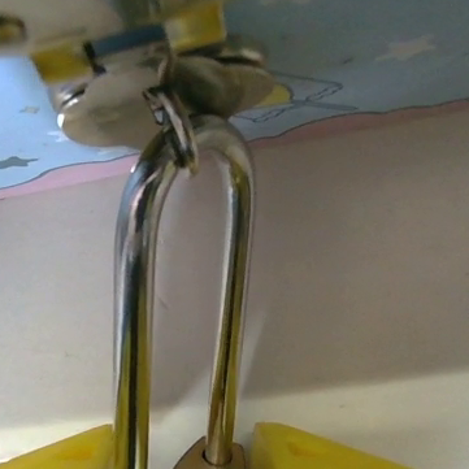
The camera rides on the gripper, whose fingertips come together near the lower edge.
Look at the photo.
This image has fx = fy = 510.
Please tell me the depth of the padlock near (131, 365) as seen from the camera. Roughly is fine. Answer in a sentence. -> The padlock near (131, 365) has a depth from the camera of 2 inches.
